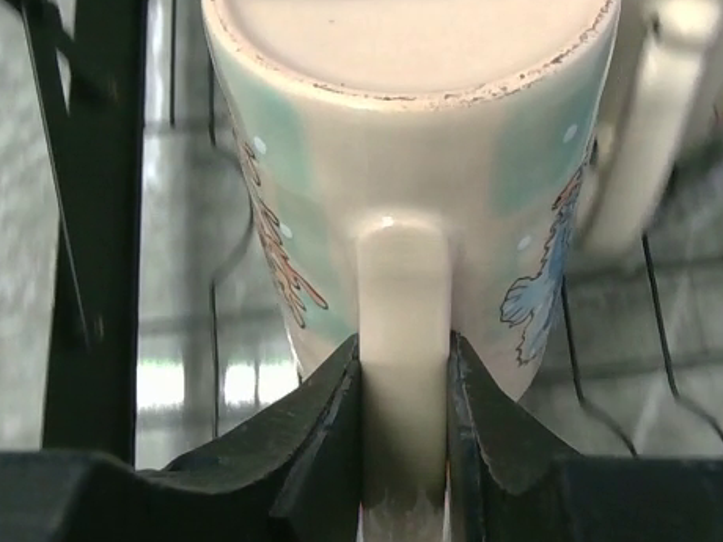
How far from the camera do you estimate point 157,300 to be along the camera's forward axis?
0.945 feet

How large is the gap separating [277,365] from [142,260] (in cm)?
8.2

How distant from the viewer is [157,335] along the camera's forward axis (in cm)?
28.4

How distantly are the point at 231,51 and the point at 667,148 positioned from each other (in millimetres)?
115

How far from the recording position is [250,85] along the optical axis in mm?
108

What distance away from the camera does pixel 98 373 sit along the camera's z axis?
0.23 metres

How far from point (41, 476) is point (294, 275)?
0.369 feet

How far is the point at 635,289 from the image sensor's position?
25.5 cm

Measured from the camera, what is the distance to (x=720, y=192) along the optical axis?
260mm

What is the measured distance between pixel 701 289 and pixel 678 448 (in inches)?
2.68

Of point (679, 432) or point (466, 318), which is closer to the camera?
point (466, 318)

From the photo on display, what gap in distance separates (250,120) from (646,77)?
10.5 cm

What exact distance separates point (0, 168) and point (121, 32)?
10.3cm

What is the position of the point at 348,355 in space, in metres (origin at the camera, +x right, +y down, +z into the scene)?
(-0.002, 0.017, 0.128)

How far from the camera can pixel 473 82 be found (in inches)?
3.93

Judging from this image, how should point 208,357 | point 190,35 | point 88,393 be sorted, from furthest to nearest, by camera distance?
1. point 190,35
2. point 208,357
3. point 88,393

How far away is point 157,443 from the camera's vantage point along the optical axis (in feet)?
0.89

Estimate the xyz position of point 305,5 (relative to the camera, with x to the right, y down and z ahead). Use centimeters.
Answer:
(-1.0, -4.7, 11.0)

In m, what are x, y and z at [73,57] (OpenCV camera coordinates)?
(-0.102, -0.076, 0.231)

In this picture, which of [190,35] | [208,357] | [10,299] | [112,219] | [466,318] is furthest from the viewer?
[190,35]

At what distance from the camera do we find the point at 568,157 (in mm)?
121

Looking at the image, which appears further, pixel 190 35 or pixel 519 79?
pixel 190 35

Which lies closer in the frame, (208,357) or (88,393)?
(88,393)
